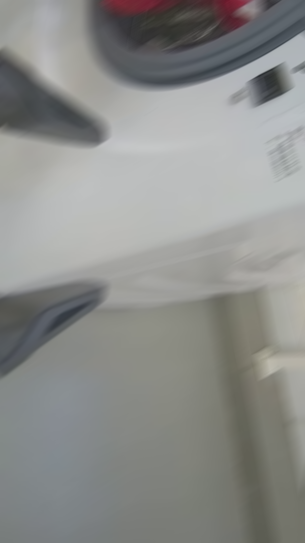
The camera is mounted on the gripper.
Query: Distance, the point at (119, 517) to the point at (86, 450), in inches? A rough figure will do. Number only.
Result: 5
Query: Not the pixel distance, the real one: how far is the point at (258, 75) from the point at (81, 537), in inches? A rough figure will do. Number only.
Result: 24
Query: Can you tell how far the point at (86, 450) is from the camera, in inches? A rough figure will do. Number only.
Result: 23
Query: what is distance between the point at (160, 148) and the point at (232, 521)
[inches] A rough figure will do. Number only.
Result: 34
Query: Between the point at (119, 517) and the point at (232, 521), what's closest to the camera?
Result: point at (119, 517)
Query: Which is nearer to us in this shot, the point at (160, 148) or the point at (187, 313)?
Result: point at (160, 148)
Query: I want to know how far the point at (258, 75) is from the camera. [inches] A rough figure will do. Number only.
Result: 8
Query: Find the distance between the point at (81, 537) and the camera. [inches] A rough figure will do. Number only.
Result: 21
